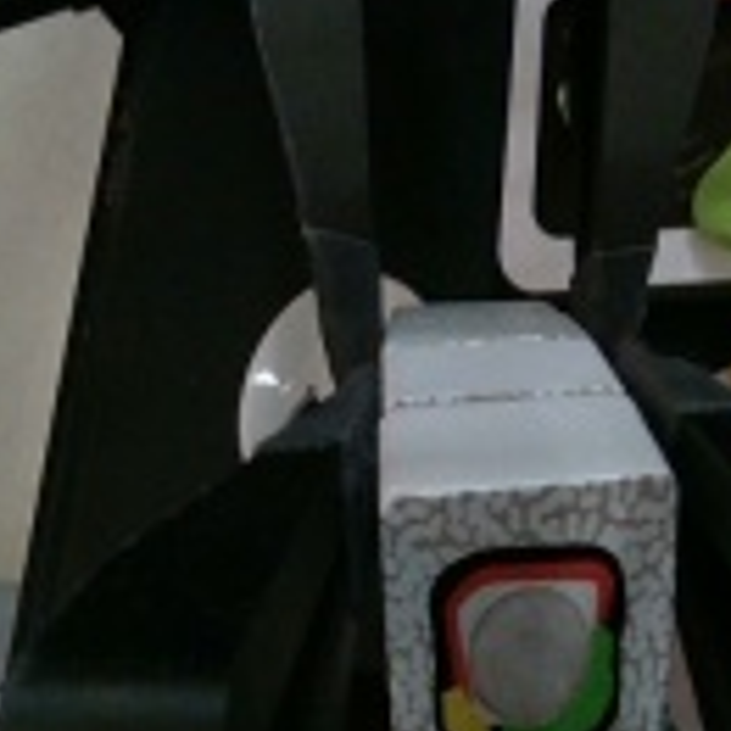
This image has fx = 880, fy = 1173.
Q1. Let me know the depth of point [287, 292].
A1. About 45.7cm from the camera.

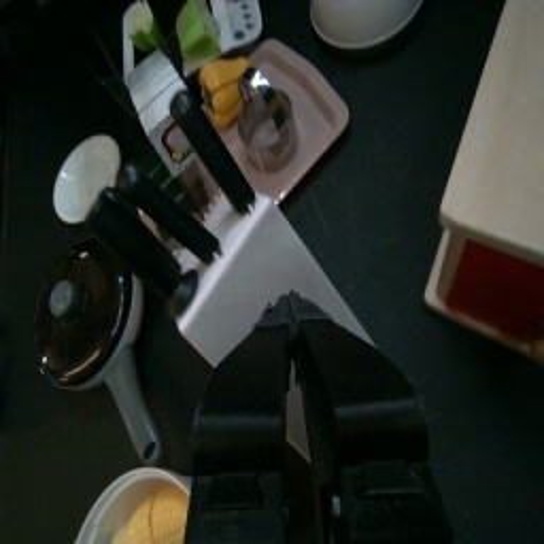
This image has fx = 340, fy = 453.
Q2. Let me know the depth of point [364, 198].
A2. About 31.0cm from the camera.

